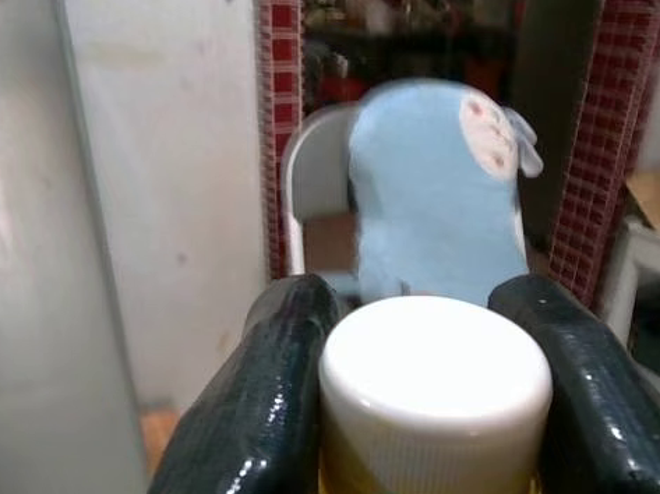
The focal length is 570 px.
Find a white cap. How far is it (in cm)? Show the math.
Pixel: (436, 390)
Edge pixels: (323, 422), (544, 422)
Size in the image = 544 - 323 = 221 px
Physical size: about 2.5 cm
Distance = focal length * physical size / size in the image = 570 * 2.5 / 221 = 6.4 cm
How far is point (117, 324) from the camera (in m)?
0.535
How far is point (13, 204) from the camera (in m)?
0.446
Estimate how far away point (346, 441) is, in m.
0.065
